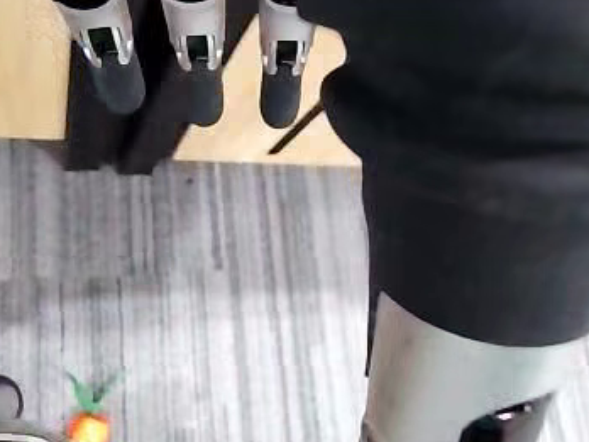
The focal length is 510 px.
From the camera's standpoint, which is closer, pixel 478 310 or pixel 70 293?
pixel 478 310

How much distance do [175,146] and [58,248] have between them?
0.198 m

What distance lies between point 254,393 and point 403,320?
25.34 inches

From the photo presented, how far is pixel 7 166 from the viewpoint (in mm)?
619

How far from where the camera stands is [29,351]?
57.8cm

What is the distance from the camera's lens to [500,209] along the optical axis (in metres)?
0.064

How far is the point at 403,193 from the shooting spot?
0.070 metres

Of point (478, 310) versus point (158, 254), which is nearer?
point (478, 310)

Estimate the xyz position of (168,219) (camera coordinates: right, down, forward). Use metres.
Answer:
(-0.174, -0.002, 0.690)

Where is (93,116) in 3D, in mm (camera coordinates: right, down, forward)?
(-205, -106, 513)

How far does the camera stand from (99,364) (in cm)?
60.7

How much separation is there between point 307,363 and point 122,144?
389 millimetres

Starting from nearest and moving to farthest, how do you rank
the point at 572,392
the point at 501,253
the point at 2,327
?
the point at 501,253
the point at 2,327
the point at 572,392

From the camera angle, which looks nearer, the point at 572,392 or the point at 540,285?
the point at 540,285

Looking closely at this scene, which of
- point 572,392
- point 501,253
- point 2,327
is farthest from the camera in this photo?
point 572,392

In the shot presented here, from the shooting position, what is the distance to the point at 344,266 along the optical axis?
78.7cm

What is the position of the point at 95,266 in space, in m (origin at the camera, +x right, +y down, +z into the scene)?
(-0.254, 0.059, 0.633)

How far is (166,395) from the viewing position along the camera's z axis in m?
0.633

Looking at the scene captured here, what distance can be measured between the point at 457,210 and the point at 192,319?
0.637 meters

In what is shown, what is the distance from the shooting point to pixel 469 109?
0.060 m

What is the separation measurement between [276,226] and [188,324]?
195 mm

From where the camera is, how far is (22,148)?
0.631 metres

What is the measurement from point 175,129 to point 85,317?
0.863 ft
